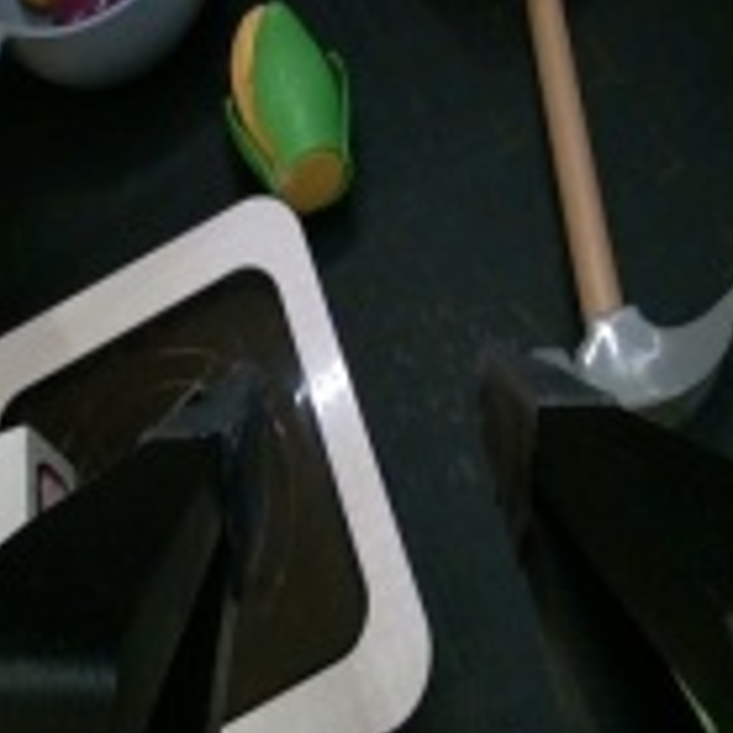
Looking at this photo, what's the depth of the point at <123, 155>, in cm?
approximately 38.2 cm
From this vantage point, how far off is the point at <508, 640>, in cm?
approximately 28.7 cm
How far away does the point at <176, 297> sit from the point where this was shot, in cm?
approximately 31.2 cm
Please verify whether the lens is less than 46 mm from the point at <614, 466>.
no
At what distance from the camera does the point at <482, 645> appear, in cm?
approximately 28.8 cm
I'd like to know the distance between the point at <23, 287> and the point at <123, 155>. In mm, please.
approximately 65 mm
